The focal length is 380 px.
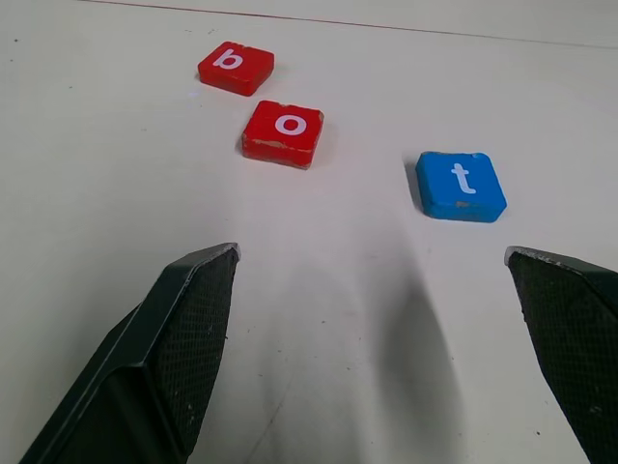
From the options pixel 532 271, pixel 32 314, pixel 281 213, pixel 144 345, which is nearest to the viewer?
pixel 144 345

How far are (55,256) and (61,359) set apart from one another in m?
0.039

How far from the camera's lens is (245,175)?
0.169 metres

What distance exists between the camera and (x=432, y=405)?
0.115m

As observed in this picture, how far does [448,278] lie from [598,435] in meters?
0.079

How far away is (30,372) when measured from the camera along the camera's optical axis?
0.352ft

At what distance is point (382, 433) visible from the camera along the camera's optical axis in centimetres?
10.9

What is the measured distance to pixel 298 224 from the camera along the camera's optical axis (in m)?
0.154

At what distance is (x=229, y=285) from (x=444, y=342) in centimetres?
7.7

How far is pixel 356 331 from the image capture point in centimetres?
12.8

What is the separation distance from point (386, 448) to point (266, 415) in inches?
1.38

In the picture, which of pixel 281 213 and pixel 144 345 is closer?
pixel 144 345

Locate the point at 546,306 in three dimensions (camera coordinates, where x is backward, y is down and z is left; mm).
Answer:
(-84, 17, -54)

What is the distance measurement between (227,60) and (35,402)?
0.171m

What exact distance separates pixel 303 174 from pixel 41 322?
0.369ft

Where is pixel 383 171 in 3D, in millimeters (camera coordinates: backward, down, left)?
(-178, -28, -37)

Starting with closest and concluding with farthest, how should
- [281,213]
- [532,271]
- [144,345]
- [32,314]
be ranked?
[144,345] < [532,271] < [32,314] < [281,213]

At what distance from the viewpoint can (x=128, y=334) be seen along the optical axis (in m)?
0.062

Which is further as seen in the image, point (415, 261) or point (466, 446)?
point (415, 261)

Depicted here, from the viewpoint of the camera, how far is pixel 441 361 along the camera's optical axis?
124mm

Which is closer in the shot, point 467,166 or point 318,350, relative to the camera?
point 318,350

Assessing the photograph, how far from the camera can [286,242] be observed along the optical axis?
14.7 centimetres

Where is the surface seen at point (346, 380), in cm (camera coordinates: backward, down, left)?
(-11.7, 4.6, -1.3)
